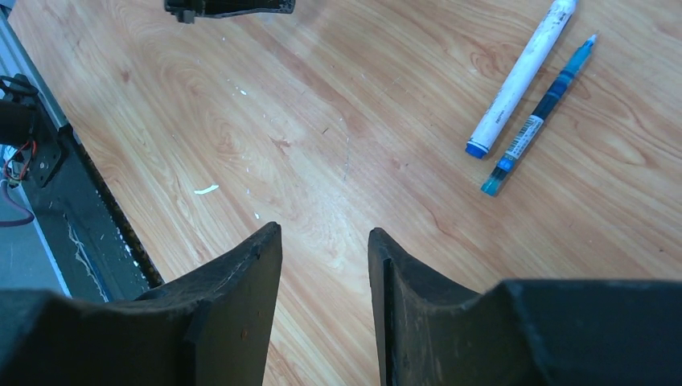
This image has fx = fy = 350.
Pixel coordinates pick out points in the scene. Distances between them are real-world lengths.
The vector from pixel column 93, row 35 to pixel column 163, row 353 has a length of 57.1 centimetres.
The camera sees pixel column 594, row 134 at a depth of 21.9 centimetres.
Pixel column 385, row 117 sits 28.0 centimetres from the camera.
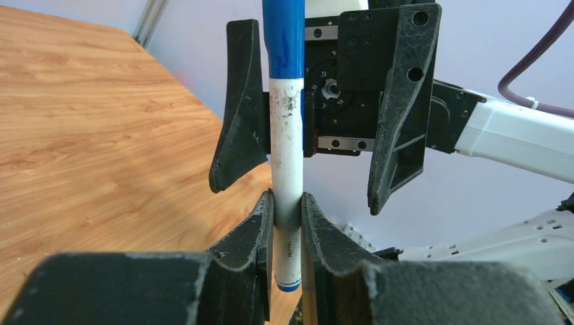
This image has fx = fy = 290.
The vector from pixel column 363, row 85 to pixel column 431, row 76 has a length of 4.2 centimetres.
The camera sees pixel column 477, row 119 at a depth of 26.0 centimetres.
Pixel column 561, row 183 sits 55.6 centimetres from the camera.
